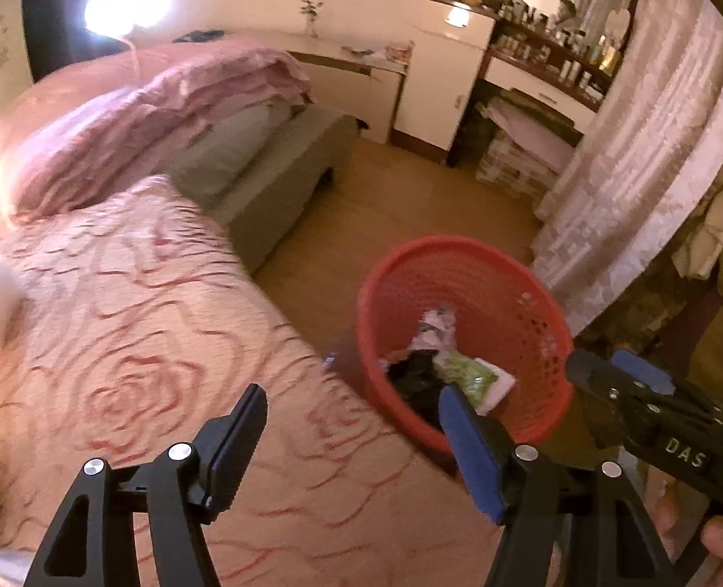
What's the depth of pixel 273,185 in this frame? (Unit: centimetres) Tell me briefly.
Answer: 77.4 cm from the camera.
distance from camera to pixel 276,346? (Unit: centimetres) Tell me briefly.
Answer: Approximately 16.4 cm.
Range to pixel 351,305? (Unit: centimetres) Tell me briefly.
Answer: Approximately 89.1 cm.
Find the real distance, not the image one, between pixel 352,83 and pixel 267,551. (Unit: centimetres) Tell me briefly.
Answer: Looks like 156.7 cm.
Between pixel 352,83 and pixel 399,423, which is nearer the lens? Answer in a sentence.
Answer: Pixel 399,423 is the nearer one.
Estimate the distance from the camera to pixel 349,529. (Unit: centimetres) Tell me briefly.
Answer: About 11.6 cm from the camera.
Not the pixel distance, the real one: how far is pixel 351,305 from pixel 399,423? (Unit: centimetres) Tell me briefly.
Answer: Roughly 69.3 cm.
